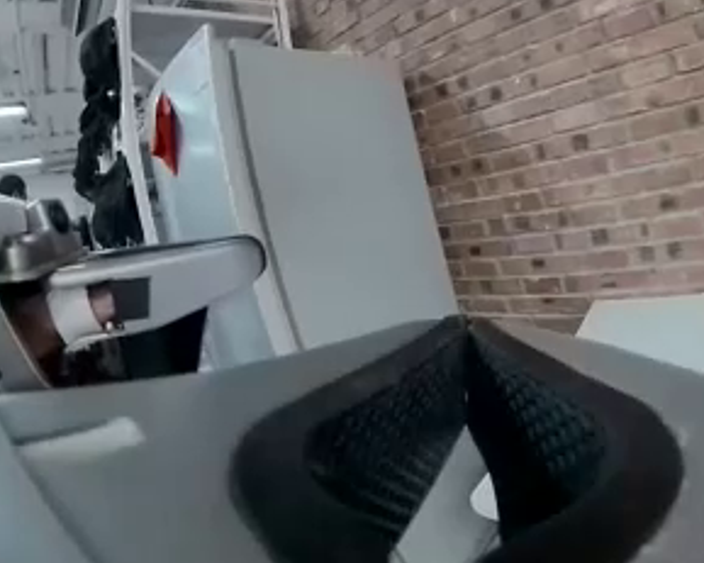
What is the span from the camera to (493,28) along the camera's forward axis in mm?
698

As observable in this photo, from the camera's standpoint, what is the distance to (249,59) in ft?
2.056

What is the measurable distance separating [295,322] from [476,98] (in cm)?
67.4

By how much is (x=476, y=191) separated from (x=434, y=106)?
0.888 ft

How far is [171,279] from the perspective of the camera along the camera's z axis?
17.0 cm

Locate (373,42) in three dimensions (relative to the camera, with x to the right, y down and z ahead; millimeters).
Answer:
(33, -730, 1000)

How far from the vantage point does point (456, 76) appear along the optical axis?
834 mm

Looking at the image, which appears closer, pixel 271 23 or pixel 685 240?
pixel 685 240

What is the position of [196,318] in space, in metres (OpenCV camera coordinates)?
(-0.086, 0.023, 0.220)

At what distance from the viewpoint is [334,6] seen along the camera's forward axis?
1068 millimetres

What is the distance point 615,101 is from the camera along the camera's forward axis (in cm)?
57.2

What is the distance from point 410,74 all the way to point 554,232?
61.1 cm

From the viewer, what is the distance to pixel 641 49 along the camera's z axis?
48.0 cm

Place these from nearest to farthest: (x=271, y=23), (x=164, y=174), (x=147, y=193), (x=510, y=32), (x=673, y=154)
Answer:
(x=673, y=154) → (x=510, y=32) → (x=164, y=174) → (x=147, y=193) → (x=271, y=23)

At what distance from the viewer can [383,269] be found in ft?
2.867

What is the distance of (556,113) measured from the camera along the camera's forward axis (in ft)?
2.232

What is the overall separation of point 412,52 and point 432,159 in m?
0.324

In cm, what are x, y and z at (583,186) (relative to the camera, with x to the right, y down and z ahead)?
(51.9, -18.8, 71.1)

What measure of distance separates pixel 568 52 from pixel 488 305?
0.740m

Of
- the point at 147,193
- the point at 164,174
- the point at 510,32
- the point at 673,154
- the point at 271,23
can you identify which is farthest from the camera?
the point at 271,23

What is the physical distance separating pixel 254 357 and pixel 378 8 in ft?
3.305

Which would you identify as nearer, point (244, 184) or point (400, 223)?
point (244, 184)

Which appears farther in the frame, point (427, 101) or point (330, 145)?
point (427, 101)
